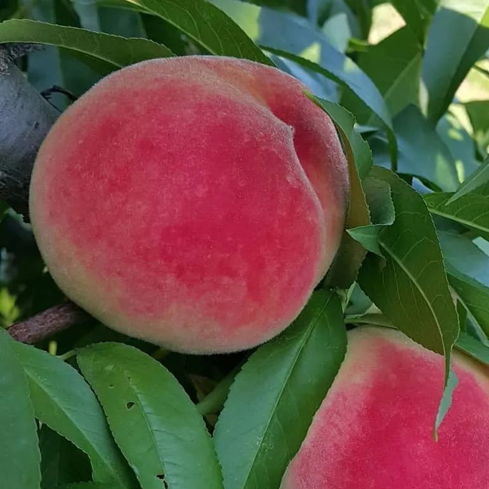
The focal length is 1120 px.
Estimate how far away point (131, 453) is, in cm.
28.2
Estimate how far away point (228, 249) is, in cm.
28.7
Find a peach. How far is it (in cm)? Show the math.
Pixel: (191, 202)
Edges: (33, 217), (348, 185)
Size in the image = √((348 - 33)² + (217 - 185)²) = 317 px
Real size ≈ 8.3 cm
Distance from the camera = focal length · real size / size in the image = 1120 · 8.3 / 317 = 29.3 cm
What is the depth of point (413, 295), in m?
0.30
